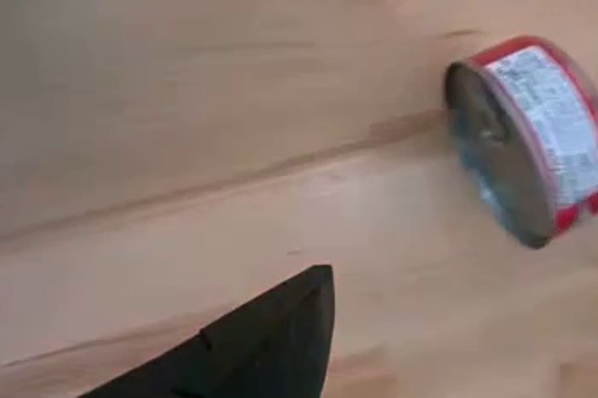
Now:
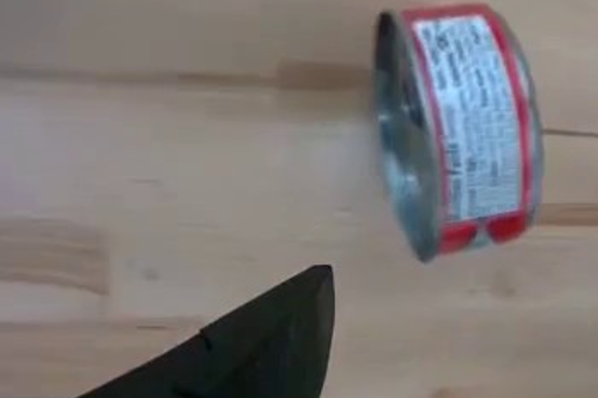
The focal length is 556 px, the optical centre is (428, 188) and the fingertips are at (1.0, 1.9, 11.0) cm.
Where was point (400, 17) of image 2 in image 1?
[473, 65]
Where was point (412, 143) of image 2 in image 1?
[498, 160]
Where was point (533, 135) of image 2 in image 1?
out of view
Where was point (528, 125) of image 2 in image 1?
out of view
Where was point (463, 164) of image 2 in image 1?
[561, 162]
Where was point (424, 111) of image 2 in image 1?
[519, 131]
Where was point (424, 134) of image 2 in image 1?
[521, 148]
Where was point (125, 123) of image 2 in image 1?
[262, 210]
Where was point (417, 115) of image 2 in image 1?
[504, 136]
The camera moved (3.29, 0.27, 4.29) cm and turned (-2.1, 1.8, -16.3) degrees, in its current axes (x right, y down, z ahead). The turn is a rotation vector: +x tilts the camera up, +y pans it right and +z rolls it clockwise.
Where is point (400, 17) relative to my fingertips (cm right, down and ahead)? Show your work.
Same point in image 1: (473, 65)
Lens distortion: small
Corrected for the turn = (473, 65) rotated by (2.1, -1.8, 16.3) degrees = (492, 59)
Parallax in x = 492 − 400 = 92 px
Pixels from centre = 492 − 428 = 64 px
Depth = (focal length × move right − pixels from centre × move ahead) ÷ parallax = (556 × 3.29 − 64 × 4.29) ÷ 92 = (1829.24 − 274.56) ÷ 92 = 1554.68 ÷ 92 = 16.9 cm
Right of the camera = (x − centre x) × depth ÷ focal length = (400 − 428) × 16.9 ÷ 556 = -0.9 cm
Down from the camera = (y − centre y) × depth ÷ focal length = (17 − 188) × 16.9 ÷ 556 = -5.2 cm
Offset = (right, down, depth) − fingertips = (-0.9, -5.2, 16.9) − (1.0, 1.9, 11.0) = (-1.9, -7.1, 5.9) cm
If I closed now, would that point be between the fingertips? no
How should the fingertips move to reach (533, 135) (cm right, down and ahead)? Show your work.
Same point in image 1: out of view, so can't triangulate
Depth by eye ≈ 16.0 cm
Right of the camera = (x − centre x) × depth ÷ focal length = (533 − 428) × 16.0 ÷ 556 = 3.0 cm
Down from the camera = (y − centre y) × depth ÷ focal length = (135 − 188) × 16.0 ÷ 556 = -1.5 cm
Offset = (right, down, depth) − fingertips = (3.0, -1.5, 16.0) − (1.0, 1.9, 11.0) = (2.0, -3.4, 5.0) cm
If I closed now, would that point be between the fingertips? no
